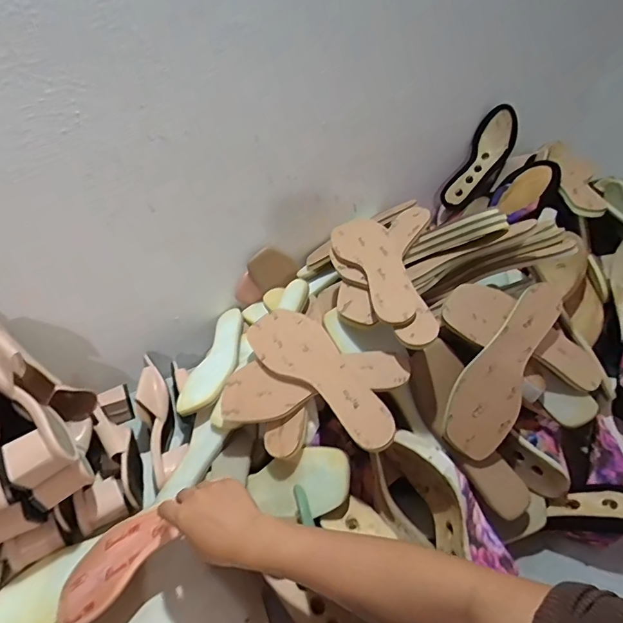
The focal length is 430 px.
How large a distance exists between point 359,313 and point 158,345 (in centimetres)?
40.7

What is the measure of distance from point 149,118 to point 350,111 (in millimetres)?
330

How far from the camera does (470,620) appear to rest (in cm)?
31.6

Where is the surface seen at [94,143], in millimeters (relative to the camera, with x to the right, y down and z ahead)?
(-278, -216, 552)

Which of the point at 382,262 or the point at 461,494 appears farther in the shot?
the point at 382,262

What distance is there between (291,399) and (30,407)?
1.011ft

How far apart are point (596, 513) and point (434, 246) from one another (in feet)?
1.323

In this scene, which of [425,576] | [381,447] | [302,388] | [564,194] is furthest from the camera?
[564,194]

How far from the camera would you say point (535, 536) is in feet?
1.819

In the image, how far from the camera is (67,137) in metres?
0.530

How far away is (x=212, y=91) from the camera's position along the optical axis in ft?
1.972

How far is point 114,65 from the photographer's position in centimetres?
52.5

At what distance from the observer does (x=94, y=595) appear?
0.488m

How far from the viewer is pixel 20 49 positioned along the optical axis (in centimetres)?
46.6

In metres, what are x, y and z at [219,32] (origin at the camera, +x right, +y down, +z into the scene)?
(-0.120, -0.366, 0.565)

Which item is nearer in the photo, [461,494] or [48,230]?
[461,494]

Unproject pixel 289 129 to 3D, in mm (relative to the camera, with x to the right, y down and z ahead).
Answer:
(-36, -294, 695)

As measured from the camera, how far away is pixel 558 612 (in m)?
0.267

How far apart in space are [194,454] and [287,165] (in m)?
0.482

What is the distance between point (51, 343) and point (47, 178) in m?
0.287

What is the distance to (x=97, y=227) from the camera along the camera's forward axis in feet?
1.968

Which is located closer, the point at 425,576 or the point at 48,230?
the point at 425,576

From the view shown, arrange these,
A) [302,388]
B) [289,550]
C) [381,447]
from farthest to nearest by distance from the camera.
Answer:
[302,388]
[381,447]
[289,550]
